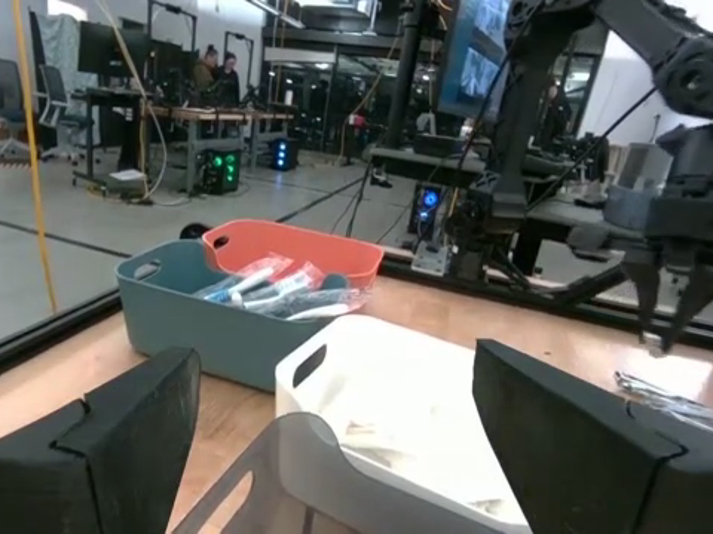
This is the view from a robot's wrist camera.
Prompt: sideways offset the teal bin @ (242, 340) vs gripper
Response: 5.0 cm to the left

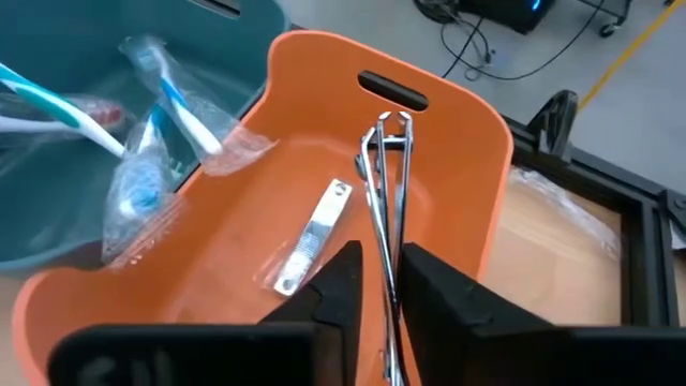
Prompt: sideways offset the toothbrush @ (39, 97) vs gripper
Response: 17.6 cm to the left

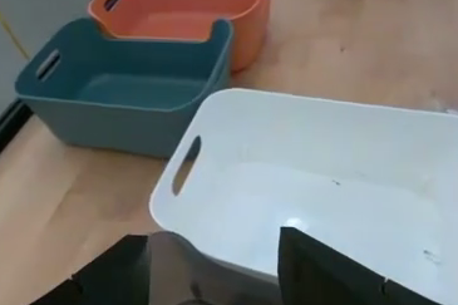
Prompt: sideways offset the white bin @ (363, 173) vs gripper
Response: 14.2 cm to the right

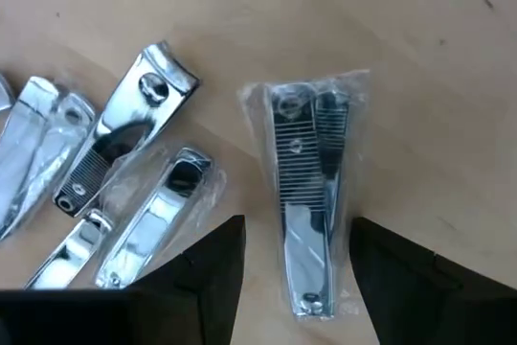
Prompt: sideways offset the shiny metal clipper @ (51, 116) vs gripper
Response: 7.1 cm to the left

